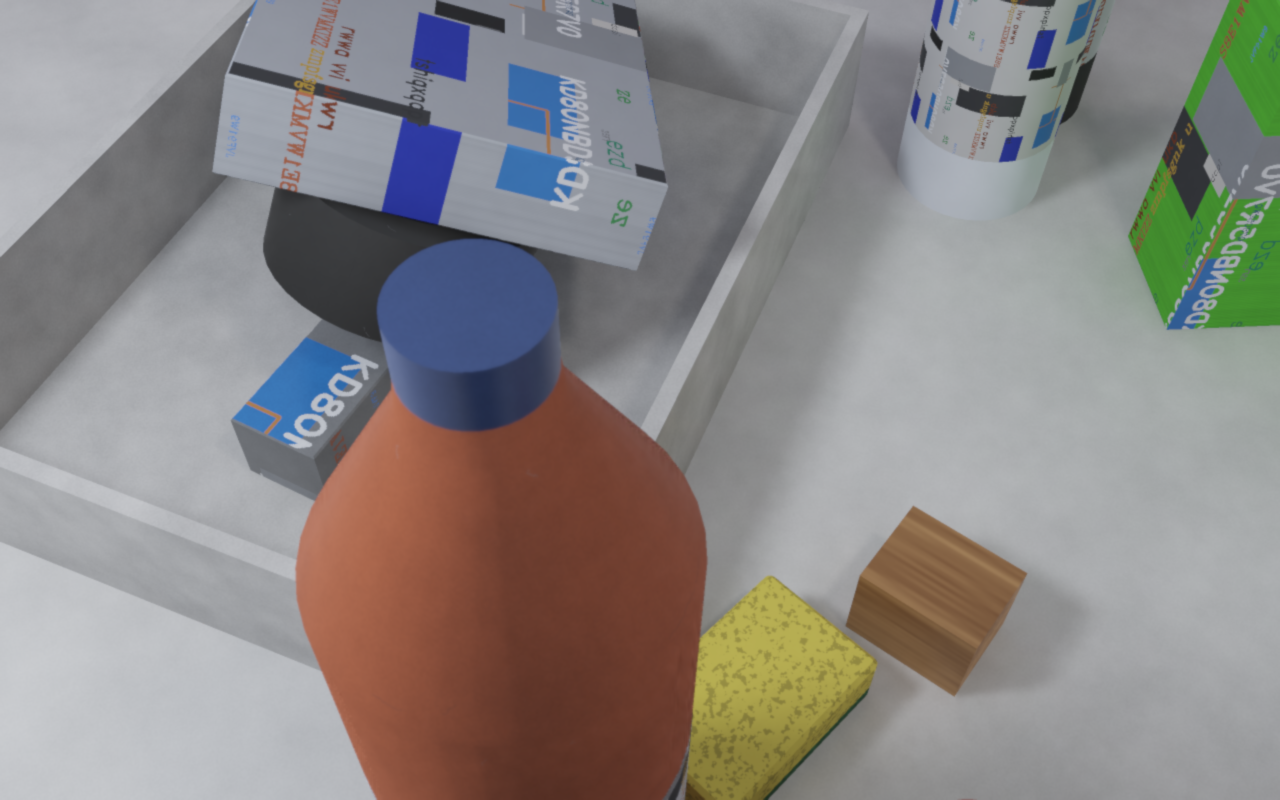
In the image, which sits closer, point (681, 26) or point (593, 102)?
point (593, 102)

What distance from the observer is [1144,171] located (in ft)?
2.284

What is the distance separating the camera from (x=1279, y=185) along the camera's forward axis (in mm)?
552

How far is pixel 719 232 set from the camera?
660 millimetres

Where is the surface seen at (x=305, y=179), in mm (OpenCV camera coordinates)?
(-126, -83, 483)

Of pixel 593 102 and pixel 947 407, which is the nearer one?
pixel 593 102

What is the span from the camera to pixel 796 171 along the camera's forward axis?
1.973 feet

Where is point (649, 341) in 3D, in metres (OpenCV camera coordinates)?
(0.005, -0.028, 0.615)

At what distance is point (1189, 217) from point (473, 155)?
33.8cm

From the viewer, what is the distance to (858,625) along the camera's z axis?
1.700ft

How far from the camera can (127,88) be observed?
0.731 meters

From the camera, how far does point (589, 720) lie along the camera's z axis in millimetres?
252

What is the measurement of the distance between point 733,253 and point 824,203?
0.146 meters

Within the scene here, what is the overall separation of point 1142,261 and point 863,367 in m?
0.162

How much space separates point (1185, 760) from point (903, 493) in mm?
153

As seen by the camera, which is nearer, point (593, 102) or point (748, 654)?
point (748, 654)

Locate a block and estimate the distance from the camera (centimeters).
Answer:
(933, 599), 48.7 centimeters

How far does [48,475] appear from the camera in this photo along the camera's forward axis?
1.565 ft
